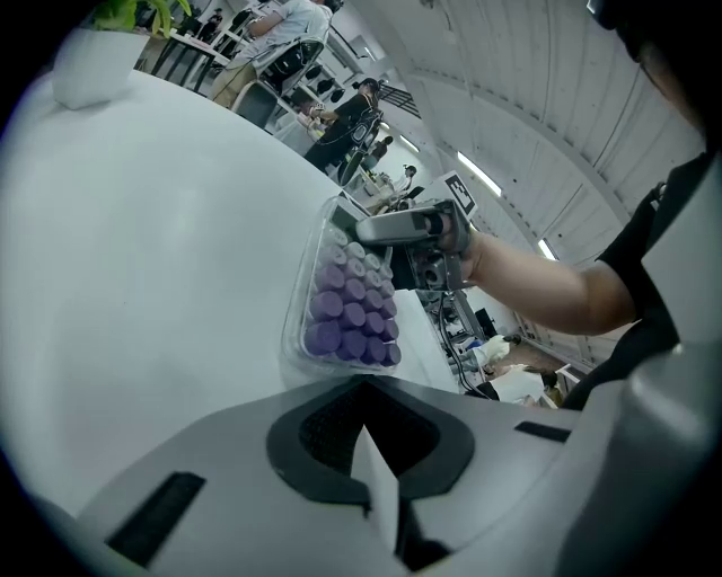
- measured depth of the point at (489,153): 212.5 cm
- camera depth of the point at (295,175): 23.3 cm
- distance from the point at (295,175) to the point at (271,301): 23.3 cm
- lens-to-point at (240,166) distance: 13.8 cm
